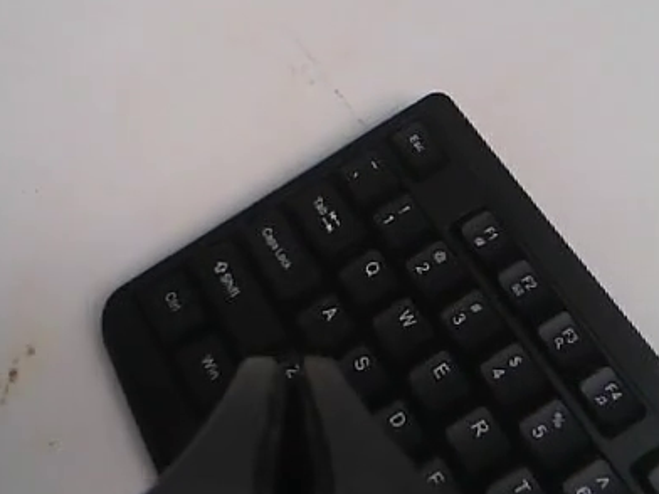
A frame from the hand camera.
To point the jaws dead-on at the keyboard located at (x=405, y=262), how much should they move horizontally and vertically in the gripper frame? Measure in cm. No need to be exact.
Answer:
right 4, down 3
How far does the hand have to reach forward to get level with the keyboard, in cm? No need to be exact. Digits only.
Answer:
14
